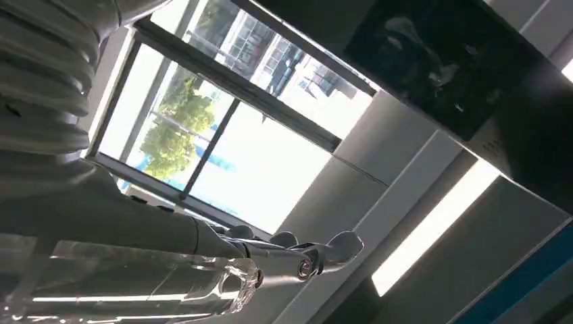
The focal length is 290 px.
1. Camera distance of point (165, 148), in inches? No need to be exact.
That's 99 in.
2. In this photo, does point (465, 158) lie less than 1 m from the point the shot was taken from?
nope
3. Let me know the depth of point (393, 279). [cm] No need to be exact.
Somewhere near 174 cm.
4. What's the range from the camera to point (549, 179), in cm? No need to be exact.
Maybe 42 cm.
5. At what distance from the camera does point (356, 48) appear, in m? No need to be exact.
Roughly 0.35 m.
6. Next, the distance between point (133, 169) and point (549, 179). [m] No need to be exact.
2.69 m
